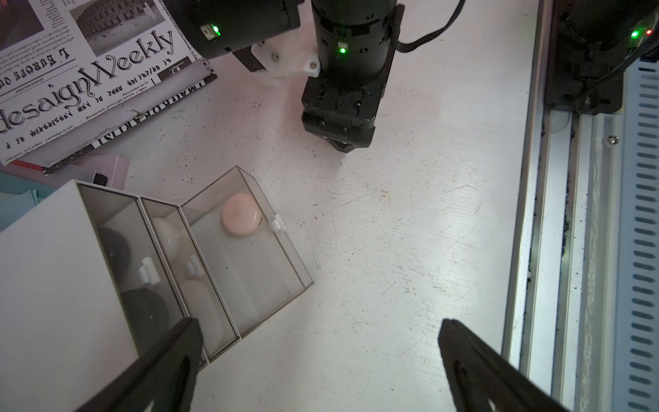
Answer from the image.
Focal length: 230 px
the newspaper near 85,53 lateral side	left
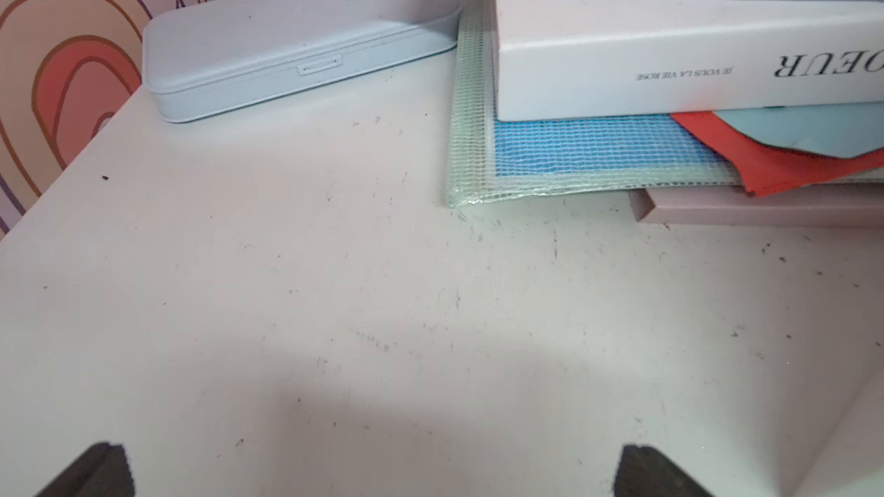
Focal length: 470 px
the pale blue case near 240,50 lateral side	left
